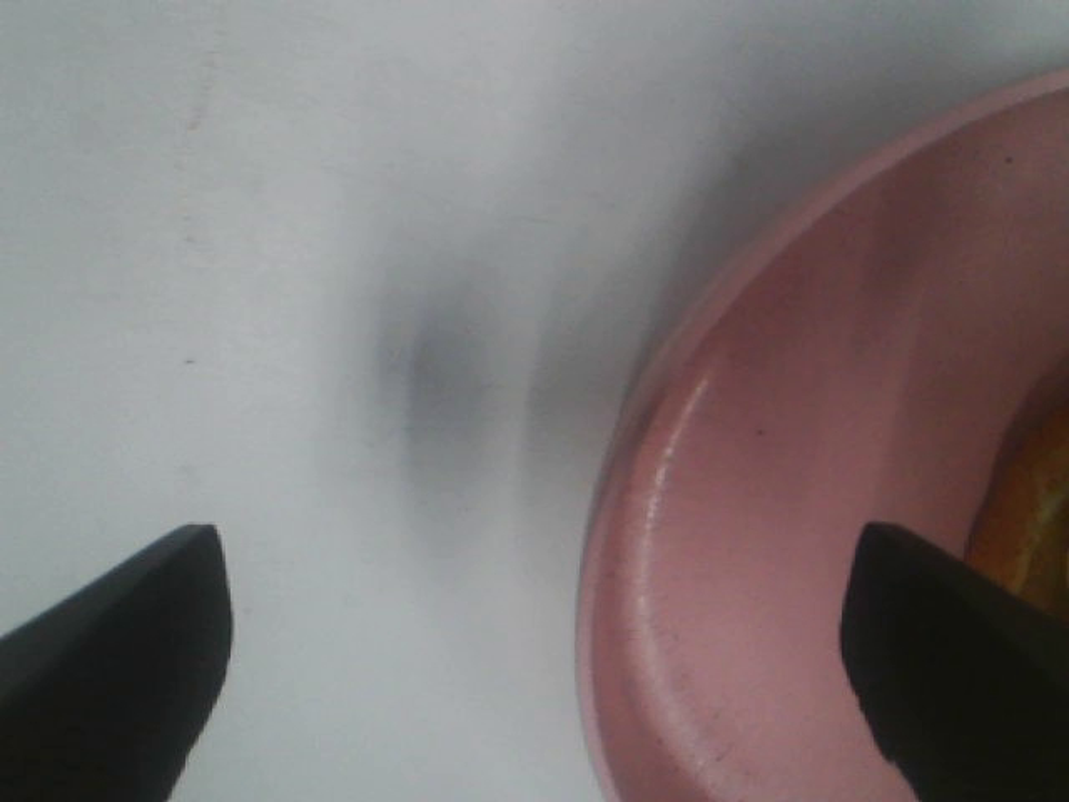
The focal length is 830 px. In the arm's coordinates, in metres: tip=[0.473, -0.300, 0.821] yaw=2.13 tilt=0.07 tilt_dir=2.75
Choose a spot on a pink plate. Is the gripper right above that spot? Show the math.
Pink plate: at (784, 503)
Spot straight below the gripper: (511, 415)
Offset right in the picture ≈ 0.059 m
Offset up in the picture ≈ -0.018 m
Picture right, in the arm's axes = (cos(yaw), sin(yaw)) = (cos(2.13), sin(2.13)) = (-0.531, 0.848)
Picture up, in the arm's axes = (-sin(yaw), cos(yaw)) = (-0.848, -0.531)
Move = offset right * picture right + offset up * picture up = 0.059 * (-0.531, 0.848) + (-0.018) * (-0.848, -0.531) = (-0.016, 0.060) m
Target = tip + move = (0.473, -0.300) + (-0.016, 0.060) = (0.457, -0.240) m
Distance to move = sqrt((-0.016)^2 + 0.060^2) = 0.062 m
Lined up (within 0.02 m)? 0.062 >= 0.02, so no
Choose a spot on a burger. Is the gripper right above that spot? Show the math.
Burger: at (1028, 517)
Spot straight below the gripper: (511, 415)
Offset right in the picture ≈ 0.109 m
Offset up in the picture ≈ -0.018 m
Picture right, in the arm's axes = (cos(yaw), sin(yaw)) = (cos(2.13), sin(2.13)) = (-0.531, 0.848)
Picture up, in the arm's axes = (-sin(yaw), cos(yaw)) = (-0.848, -0.531)
Move = offset right * picture right + offset up * picture up = 0.109 * (-0.531, 0.848) + (-0.018) * (-0.848, -0.531) = (-0.043, 0.102) m
Target = tip + move = (0.473, -0.300) + (-0.043, 0.102) = (0.430, -0.198) m
Distance to move = sqrt((-0.043)^2 + 0.102^2) = 0.111 m
Lined up (within 0.02 m)? 0.111 >= 0.02, so no
